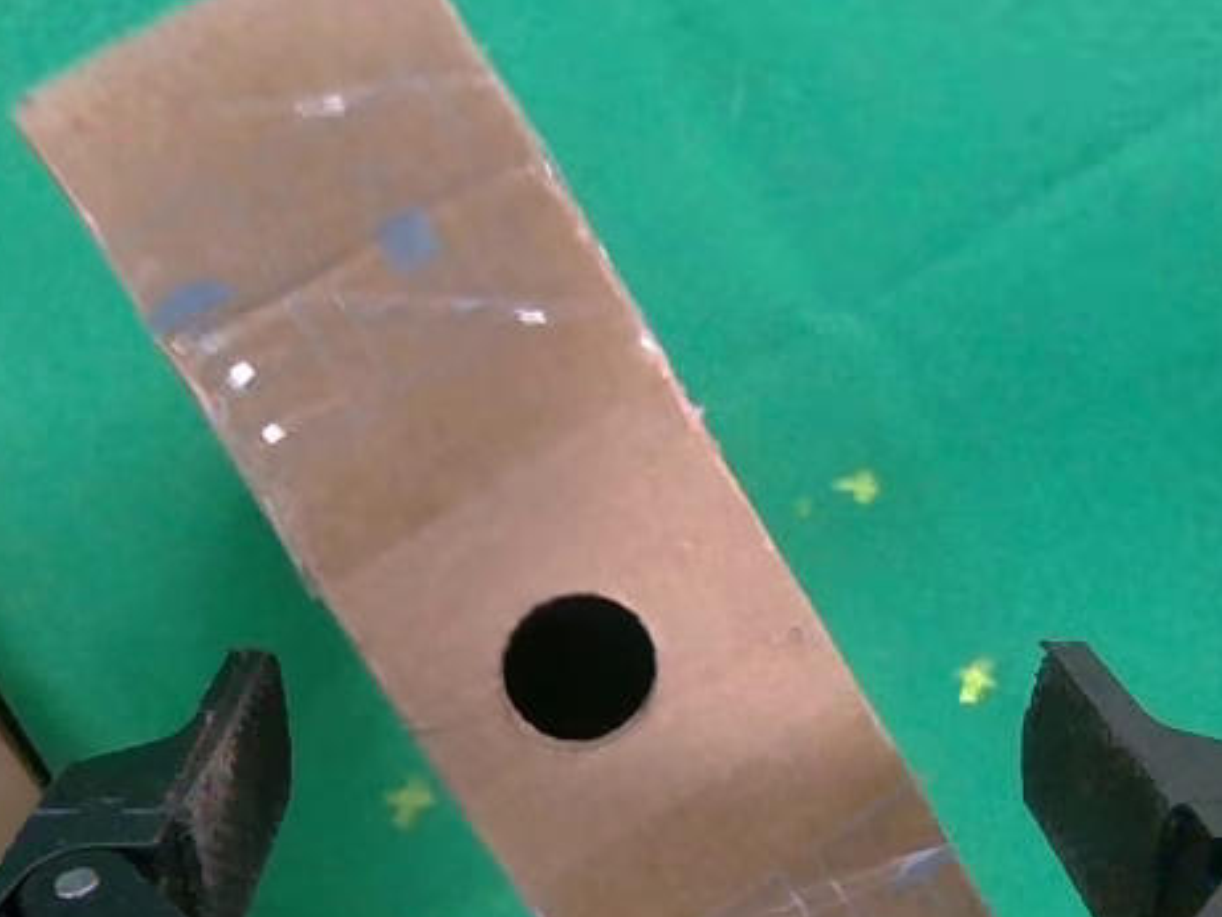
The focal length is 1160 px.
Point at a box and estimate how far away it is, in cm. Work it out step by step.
Position in the image: (462, 422)
Opposite edges: (395, 707), (740, 490)
Apparent size = √((740 − 395)² + (707 − 490)²) = 408 px
True size ≈ 5.0 cm
Depth = focal length × true size / apparent size = 1160 × 5.0 / 408 = 14.2 cm
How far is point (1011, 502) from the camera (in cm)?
41.6
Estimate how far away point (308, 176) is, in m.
0.14
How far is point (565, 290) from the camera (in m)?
0.14
